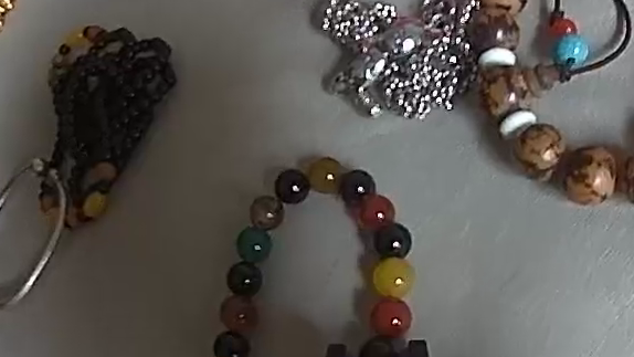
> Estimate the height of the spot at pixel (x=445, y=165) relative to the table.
0.000 m
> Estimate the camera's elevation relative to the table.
0.126 m
